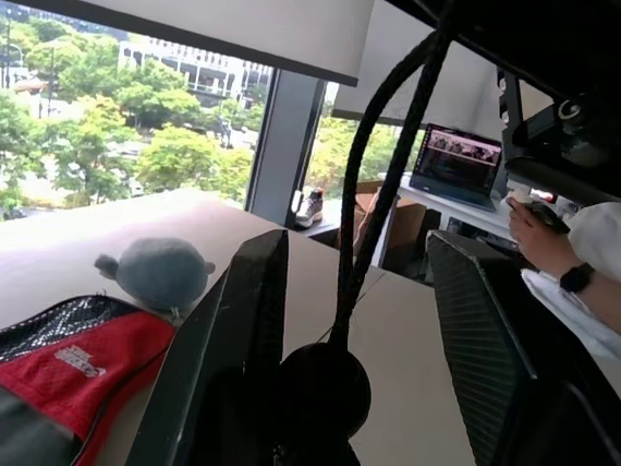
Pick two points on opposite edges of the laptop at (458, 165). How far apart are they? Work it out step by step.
True span ~ 18.6 cm
Edges: (418, 154), (495, 176)
Span in pixels = sqrt((495 - 418)**2 + (176 - 154)**2) = 80 px
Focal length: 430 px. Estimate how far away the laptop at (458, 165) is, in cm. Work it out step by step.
Depth = focal length * true span / span in pixels = 430 * 18.6 / 80 = 100.0 cm
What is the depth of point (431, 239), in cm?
12.1
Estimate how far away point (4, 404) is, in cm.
25.3
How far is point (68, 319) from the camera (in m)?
0.323
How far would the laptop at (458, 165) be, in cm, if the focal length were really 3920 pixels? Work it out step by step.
Depth = focal length * true span / span in pixels = 3920 * 18.6 / 80 = 911.4 cm
